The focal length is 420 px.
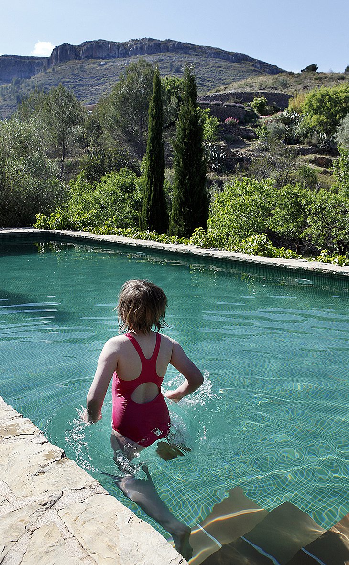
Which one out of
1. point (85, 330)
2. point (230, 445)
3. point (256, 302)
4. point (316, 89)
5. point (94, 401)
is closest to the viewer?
point (94, 401)

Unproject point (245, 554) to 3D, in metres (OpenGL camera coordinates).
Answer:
(0.32, -1.23, -1.88)

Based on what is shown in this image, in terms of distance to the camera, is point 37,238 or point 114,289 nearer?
point 114,289

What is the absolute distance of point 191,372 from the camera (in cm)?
239

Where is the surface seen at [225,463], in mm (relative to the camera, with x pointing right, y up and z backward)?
(331, -1177, -2699)

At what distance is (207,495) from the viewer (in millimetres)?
2396

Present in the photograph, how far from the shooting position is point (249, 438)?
3006 mm

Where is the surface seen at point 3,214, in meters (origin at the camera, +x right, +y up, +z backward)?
(-6.29, 2.49, -15.24)

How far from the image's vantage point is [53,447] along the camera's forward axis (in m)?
2.21

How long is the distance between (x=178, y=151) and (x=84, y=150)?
78.2 feet

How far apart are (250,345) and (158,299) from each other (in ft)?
9.09

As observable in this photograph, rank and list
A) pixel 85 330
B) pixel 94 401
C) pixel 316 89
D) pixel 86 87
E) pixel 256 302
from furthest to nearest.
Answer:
pixel 86 87 > pixel 316 89 > pixel 256 302 > pixel 85 330 > pixel 94 401

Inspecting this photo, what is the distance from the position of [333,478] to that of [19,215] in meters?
15.2

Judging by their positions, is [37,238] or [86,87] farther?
[86,87]

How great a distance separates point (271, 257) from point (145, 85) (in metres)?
25.8

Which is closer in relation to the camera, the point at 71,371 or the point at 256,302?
the point at 71,371

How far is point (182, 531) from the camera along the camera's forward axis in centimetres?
195

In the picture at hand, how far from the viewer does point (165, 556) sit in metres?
1.45

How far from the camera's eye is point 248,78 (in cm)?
6681

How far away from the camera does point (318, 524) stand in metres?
2.14

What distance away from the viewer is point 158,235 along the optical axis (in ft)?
38.1

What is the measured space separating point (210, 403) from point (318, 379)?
45.2 inches

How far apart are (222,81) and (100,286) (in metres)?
76.6
